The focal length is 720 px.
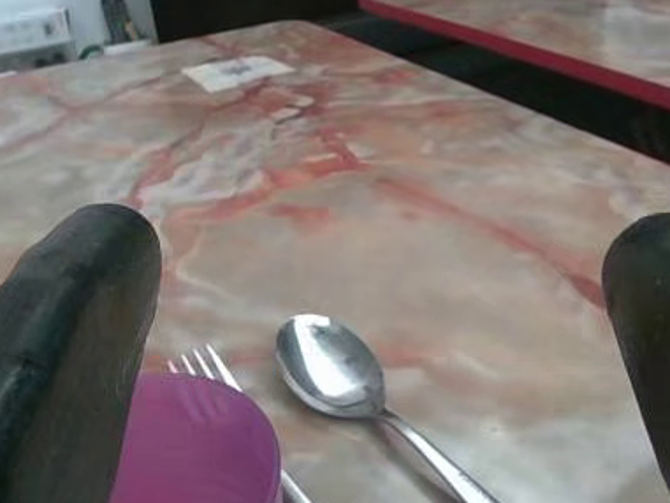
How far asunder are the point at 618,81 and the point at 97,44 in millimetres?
995

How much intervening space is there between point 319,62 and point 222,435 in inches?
24.73

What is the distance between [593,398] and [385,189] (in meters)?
0.223

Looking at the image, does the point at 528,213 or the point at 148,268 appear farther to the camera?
the point at 528,213

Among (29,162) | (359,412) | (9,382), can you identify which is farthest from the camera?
(29,162)

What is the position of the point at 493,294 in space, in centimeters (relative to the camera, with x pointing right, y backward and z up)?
(8.0, -36.3, -2.1)

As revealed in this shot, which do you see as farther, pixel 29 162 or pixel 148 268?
pixel 29 162

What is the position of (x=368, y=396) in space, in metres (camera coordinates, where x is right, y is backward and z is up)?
(0.013, -0.295, -0.059)

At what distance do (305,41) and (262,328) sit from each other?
1.887ft

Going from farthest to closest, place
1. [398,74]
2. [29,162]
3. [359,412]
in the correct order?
[398,74]
[29,162]
[359,412]

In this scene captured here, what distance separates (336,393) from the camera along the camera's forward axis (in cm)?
29.2

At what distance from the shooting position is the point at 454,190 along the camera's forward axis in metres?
0.468

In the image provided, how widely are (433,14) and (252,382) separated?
64.7cm

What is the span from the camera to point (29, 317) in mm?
71

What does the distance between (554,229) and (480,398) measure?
0.152 m

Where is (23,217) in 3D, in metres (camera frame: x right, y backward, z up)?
(-0.217, -0.490, 0.024)

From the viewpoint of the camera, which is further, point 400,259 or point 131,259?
point 400,259

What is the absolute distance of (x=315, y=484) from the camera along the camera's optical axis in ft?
0.885

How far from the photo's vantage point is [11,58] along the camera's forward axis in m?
1.204

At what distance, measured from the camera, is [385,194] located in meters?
0.471

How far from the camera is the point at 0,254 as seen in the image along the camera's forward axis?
0.445 m

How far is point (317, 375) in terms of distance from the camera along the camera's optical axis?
29.6 centimetres

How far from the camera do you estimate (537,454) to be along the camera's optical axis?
0.893 feet
